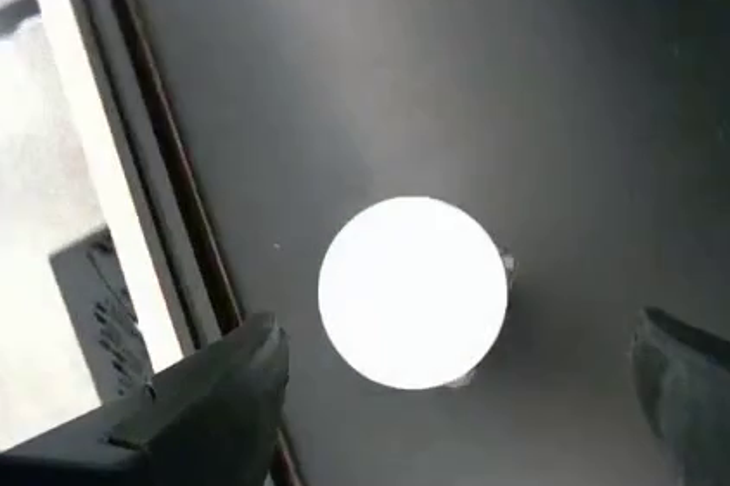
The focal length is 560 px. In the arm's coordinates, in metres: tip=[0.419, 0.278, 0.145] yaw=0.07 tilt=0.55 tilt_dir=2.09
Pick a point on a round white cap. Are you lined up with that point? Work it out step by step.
Round white cap: at (412, 293)
Going straight down, the gripper lands at: (474, 338)
Offset right in the image ≈ -0.014 m
Offset up in the image ≈ 0.011 m
Image right, in the arm's axes = (cos(yaw), sin(yaw)) = (cos(0.07), sin(0.07)) = (0.998, 0.070)
Image up, in the arm's axes = (-sin(yaw), cos(yaw)) = (-0.070, 0.998)
Move = offset right * image right + offset up * image up = -0.014 * (0.998, 0.070) + 0.011 * (-0.070, 0.998) = (-0.015, 0.010) m
Goal = tip + move = (0.419, 0.278) + (-0.015, 0.010) = (0.404, 0.288) m
Length of the move = sqrt((-0.015)^2 + 0.010^2) = 0.018 m
Lined up (within 0.02 m)? 0.018 < 0.02, so yes
